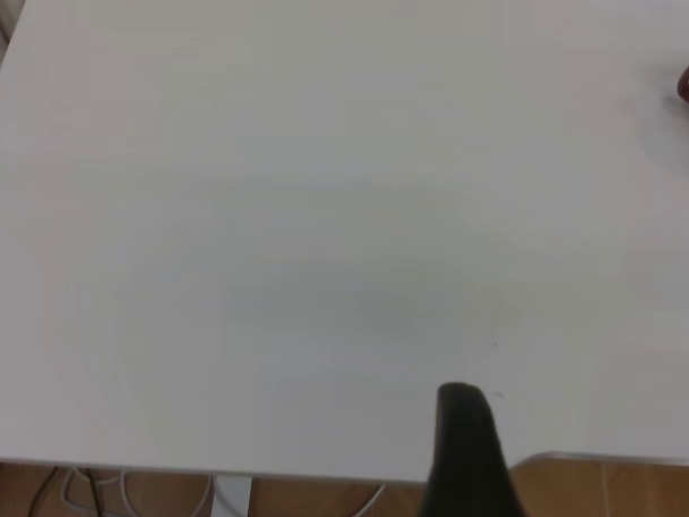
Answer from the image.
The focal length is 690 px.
1. Check which of the surface at <58, 263> and the surface at <77, 474> is farther from the camera.
A: the surface at <77, 474> B: the surface at <58, 263>
A: the surface at <77, 474>
2. Check which of the surface at <514, 450> and the surface at <396, 206> is farther from the camera.
A: the surface at <514, 450> B: the surface at <396, 206>
B: the surface at <396, 206>
3. Compute the norm of the vector from the surface at <396, 206> to the surface at <77, 474>.
A: 103.7 cm B: 192.6 cm
A: 103.7 cm
4. How far away does the surface at <512, 416> sit from the point where this was shot?
A: 264.2 cm B: 46.5 cm C: 148.0 cm D: 82.9 cm
B: 46.5 cm
5. Let me know the depth of the surface at <71, 289>.
A: 50.9 cm B: 98.6 cm
A: 50.9 cm
6. Camera-to-surface at <456, 278> range?
A: 51.1 cm B: 74.9 cm
A: 51.1 cm
7. Measure how far the surface at <456, 278> and the surface at <512, 416> are from each other.
A: 2.3 cm B: 1.1 cm C: 4.9 cm D: 10.6 cm
D: 10.6 cm
